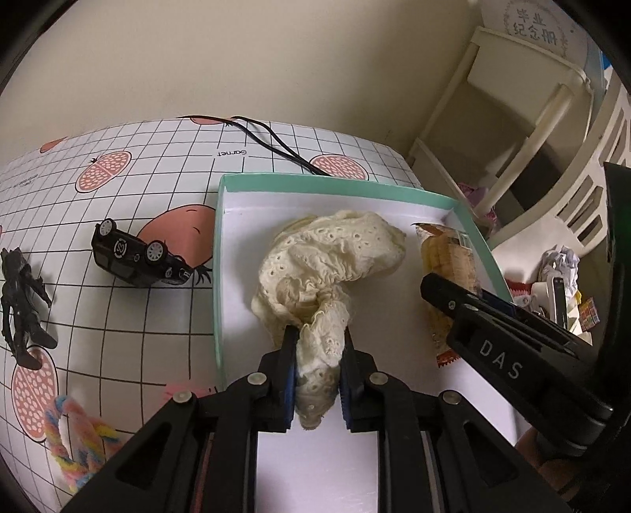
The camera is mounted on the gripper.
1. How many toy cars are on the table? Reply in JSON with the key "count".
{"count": 1}
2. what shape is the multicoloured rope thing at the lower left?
It's a ring, like a small loop of twisted rope.
3. Please determine how far apart the overturned black toy car at (x=130, y=256) and the packet at (x=445, y=252) are.
Approx. 194 millimeters
4. How far is the packet at (x=445, y=252) from me, looking through this camera?
Approx. 148 millimeters
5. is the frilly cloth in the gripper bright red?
No, it's cream.
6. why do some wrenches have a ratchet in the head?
It lets you keep turning a fastener without lifting the wrench off and repositioning it each stroke.
7. Calculate the distance from the point at (x=144, y=384) to the point at (x=420, y=153).
Approx. 484 millimeters
8. the depth at the point at (x=144, y=384)?
Approx. 96 millimeters
